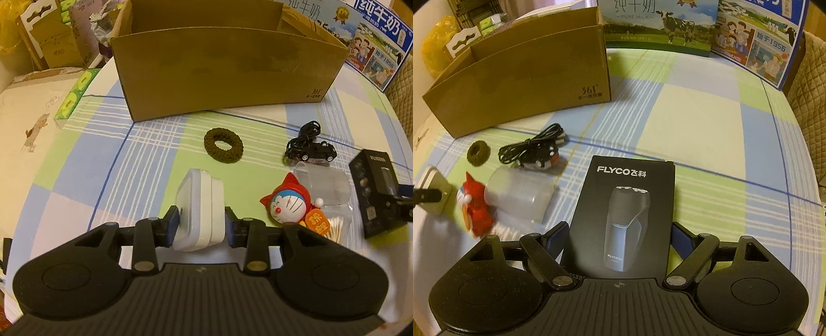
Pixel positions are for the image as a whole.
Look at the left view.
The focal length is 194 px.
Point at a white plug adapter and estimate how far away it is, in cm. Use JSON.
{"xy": [198, 206], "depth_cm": 12.8}
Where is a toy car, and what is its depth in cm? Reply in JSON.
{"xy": [309, 149], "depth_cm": 22.8}
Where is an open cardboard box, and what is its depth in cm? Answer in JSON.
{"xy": [227, 69], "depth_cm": 20.6}
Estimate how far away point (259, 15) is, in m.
0.31
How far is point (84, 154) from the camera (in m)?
0.22
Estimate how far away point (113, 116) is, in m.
0.26
